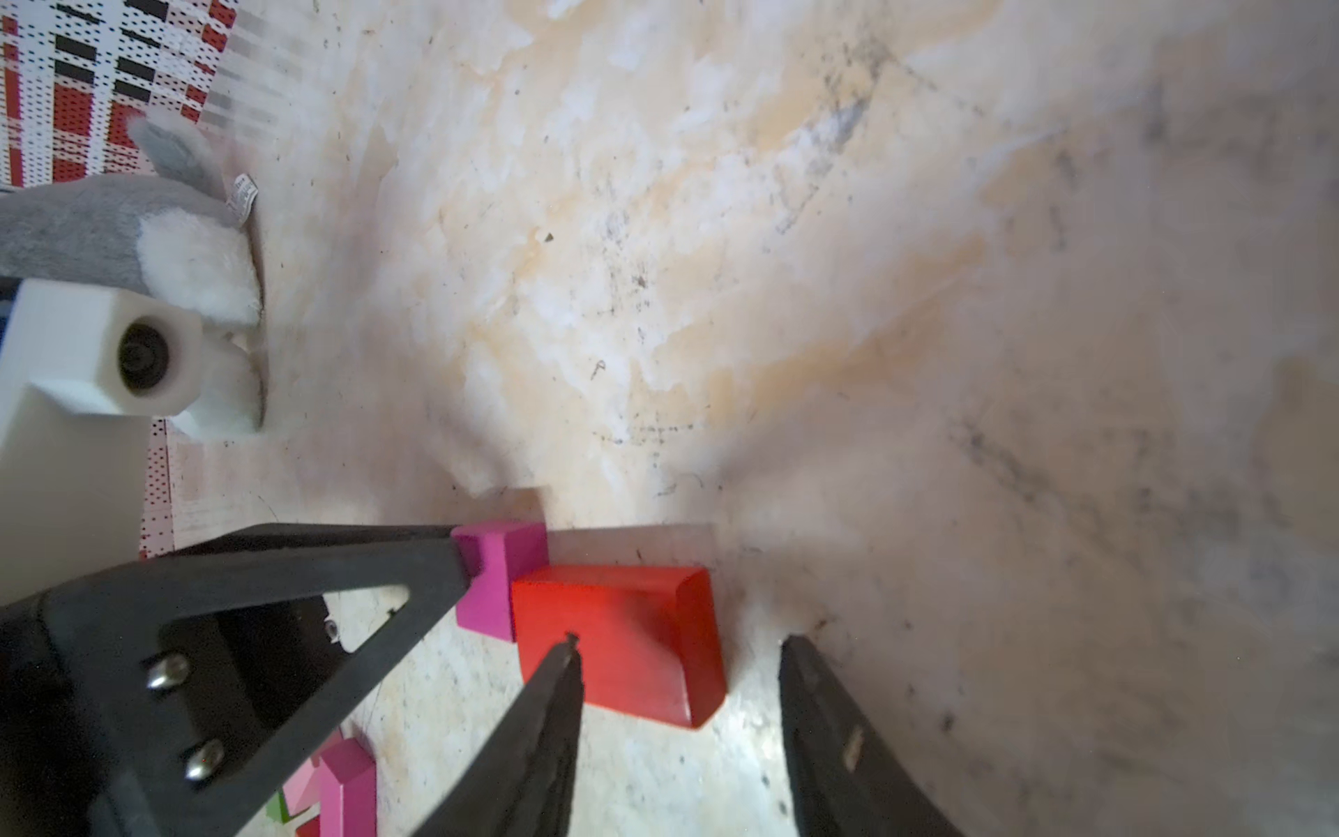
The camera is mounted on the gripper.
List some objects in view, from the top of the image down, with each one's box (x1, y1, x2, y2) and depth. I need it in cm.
1. red block: [512, 566, 727, 728]; 10.7 cm
2. pink block: [319, 739, 377, 837]; 22.4 cm

